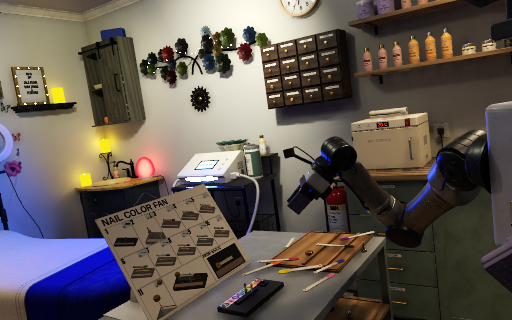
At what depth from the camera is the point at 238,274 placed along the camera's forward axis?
4.174 ft

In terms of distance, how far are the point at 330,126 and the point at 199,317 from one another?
2011mm

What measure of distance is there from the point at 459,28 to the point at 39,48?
3.27 metres

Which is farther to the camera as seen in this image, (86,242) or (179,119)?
(179,119)

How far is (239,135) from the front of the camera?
10.671 ft

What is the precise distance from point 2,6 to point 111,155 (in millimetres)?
1524

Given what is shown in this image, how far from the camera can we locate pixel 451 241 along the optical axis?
208.3 cm

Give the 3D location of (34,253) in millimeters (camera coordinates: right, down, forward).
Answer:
(-1245, 526, 2360)

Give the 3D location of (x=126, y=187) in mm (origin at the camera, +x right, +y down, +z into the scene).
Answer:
(-1075, 228, 3486)

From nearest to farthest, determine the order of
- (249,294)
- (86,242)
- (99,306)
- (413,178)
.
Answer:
(249,294) → (99,306) → (413,178) → (86,242)

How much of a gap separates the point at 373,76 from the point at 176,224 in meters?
1.84

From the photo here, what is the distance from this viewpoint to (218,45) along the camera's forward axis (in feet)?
10.42

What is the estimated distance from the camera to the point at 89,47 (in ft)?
12.31

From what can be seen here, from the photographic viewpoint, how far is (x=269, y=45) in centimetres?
283.5

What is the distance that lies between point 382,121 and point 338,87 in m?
0.45

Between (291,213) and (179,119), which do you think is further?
(179,119)

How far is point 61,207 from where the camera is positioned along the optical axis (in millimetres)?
3715

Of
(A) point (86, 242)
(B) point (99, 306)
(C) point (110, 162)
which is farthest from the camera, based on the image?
(C) point (110, 162)

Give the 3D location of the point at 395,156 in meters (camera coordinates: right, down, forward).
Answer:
(0.754, -0.019, 2.269)

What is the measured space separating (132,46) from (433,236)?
2.88 meters

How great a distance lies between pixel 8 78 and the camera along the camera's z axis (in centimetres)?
339.3

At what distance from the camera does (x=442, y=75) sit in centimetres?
241.3
